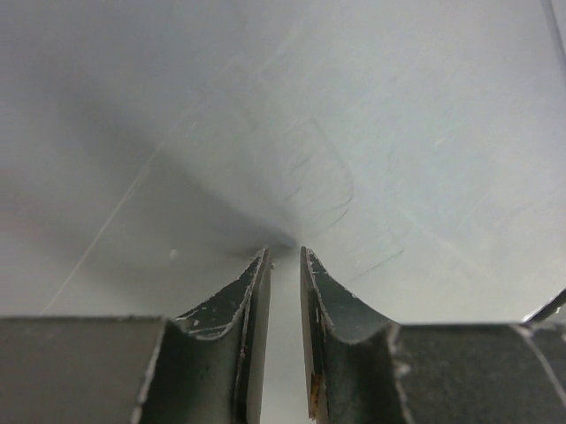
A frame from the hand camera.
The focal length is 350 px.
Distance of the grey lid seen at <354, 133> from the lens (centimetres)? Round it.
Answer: 14
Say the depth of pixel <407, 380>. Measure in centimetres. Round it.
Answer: 3
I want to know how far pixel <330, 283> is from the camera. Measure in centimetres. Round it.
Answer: 11
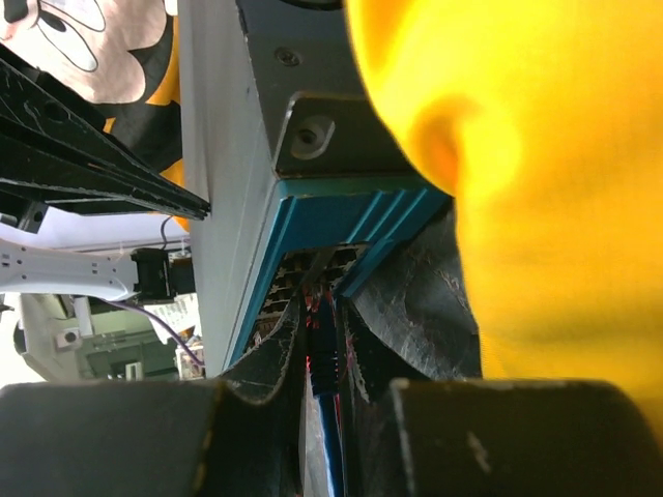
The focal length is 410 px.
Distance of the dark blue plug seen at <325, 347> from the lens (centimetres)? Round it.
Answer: 13
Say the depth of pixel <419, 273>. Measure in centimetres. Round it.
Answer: 13
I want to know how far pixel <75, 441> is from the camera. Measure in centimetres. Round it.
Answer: 3
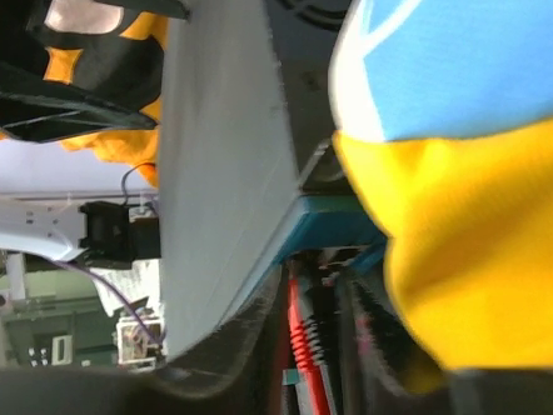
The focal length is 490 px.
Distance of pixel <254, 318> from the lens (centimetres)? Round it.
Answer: 10
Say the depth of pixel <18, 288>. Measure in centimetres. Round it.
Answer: 112
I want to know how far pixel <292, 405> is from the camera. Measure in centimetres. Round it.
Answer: 18
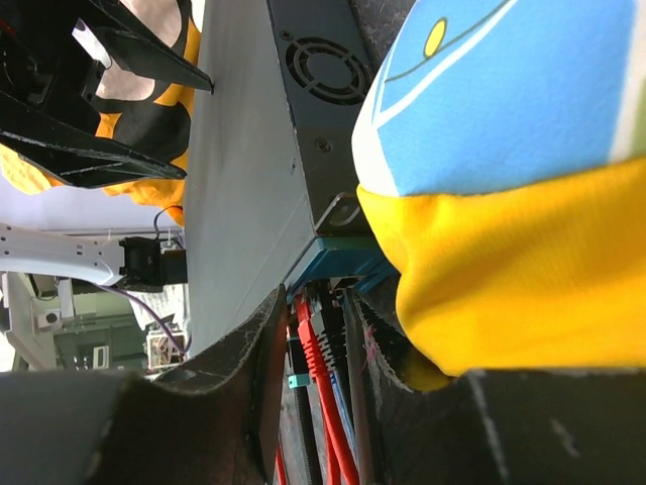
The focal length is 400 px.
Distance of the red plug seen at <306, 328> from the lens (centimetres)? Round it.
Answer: 16
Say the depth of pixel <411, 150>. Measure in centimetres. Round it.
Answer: 6
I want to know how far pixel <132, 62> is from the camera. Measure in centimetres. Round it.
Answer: 29
